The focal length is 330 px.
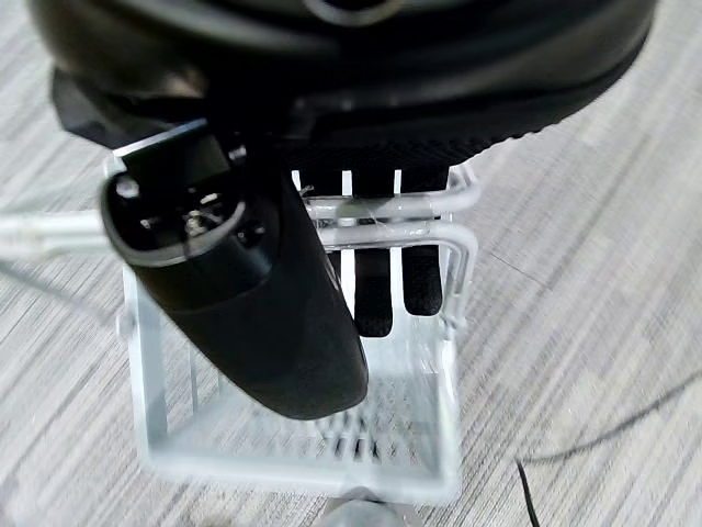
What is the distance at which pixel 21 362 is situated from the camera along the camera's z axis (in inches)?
26.22

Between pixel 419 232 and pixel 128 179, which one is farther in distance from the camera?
pixel 419 232

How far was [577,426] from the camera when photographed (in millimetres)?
550

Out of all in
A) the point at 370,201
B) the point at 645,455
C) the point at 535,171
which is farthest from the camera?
the point at 535,171

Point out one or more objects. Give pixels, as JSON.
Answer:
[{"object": "basket", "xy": [297, 445]}, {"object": "wire handle", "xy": [384, 214]}]

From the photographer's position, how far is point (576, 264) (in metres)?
0.610

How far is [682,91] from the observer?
66.7 cm

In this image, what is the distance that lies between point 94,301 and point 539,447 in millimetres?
877

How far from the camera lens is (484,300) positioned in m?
0.608

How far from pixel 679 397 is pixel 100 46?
2.645 feet

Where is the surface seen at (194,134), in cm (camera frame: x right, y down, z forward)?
(-2.5, -2.2, 5.3)

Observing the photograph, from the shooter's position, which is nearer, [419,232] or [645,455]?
[419,232]

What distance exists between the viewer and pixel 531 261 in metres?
0.617

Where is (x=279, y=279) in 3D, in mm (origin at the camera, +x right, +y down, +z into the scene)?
(-13, 1, 60)

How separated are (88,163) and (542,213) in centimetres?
98.8

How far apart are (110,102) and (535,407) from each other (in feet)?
2.197

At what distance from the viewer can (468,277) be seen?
19.9 centimetres

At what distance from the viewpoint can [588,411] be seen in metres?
0.554
